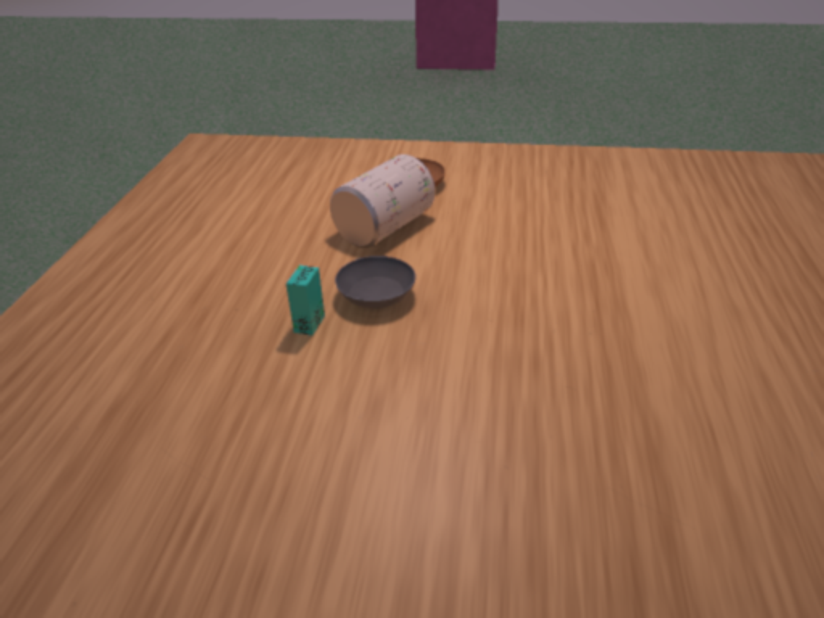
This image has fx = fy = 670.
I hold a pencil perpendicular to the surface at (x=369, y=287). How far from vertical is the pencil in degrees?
About 1°.
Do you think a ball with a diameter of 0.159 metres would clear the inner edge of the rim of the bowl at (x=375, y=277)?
No.
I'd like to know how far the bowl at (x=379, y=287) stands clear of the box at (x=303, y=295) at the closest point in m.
About 0.019 metres.
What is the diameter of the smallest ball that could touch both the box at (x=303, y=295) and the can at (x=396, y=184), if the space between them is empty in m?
About 0.118 metres.
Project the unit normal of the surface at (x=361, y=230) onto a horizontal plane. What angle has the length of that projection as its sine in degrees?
About 90°.
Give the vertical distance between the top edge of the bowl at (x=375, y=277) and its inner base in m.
About 0.018 metres.
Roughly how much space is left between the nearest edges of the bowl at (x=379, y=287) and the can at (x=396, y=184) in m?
About 0.036 metres.
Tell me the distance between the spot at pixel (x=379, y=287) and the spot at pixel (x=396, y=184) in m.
About 0.130 metres.
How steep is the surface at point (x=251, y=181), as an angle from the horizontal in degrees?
About 0°.
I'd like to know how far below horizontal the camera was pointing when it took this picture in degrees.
About 37°.
